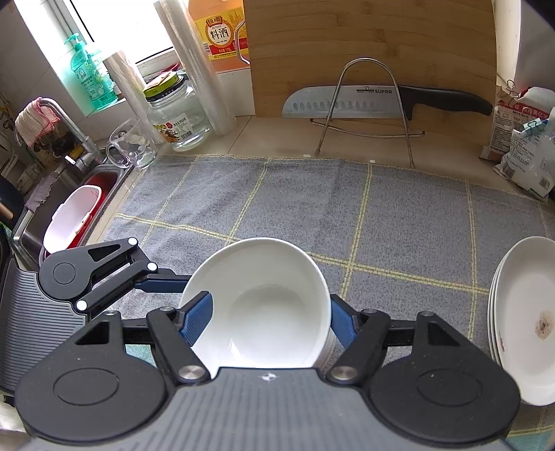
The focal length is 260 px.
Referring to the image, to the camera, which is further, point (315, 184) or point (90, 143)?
point (90, 143)

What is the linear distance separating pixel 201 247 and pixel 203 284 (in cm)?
17.6

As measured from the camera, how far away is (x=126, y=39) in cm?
50.1

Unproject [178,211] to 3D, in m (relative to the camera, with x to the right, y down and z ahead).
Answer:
(-0.139, -0.040, 0.384)

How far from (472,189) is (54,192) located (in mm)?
1222

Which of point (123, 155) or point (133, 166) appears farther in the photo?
point (133, 166)

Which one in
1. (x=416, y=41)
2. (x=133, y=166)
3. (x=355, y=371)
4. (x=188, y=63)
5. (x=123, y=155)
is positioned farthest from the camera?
(x=133, y=166)

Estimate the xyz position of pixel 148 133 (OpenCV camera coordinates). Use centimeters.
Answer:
(-24.7, -21.5, 46.4)

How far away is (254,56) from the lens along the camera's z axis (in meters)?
0.311

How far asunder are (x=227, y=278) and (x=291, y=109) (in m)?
0.279

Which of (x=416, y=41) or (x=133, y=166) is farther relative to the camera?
(x=133, y=166)

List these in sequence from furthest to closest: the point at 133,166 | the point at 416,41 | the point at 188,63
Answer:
the point at 133,166 > the point at 188,63 > the point at 416,41

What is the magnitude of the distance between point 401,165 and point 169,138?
41.6cm

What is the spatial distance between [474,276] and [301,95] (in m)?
0.315

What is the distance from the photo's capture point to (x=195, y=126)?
45.2 cm

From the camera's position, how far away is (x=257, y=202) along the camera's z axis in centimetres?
35.1

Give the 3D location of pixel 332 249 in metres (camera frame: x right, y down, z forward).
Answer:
(0.072, 0.013, 0.283)

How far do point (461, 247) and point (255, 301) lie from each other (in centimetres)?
24.4

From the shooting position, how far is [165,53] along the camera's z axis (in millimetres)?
506

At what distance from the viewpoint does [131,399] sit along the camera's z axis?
4.2 cm

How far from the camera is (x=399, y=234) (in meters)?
0.270

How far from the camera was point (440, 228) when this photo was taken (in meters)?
0.257

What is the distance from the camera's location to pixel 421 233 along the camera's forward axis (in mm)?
261
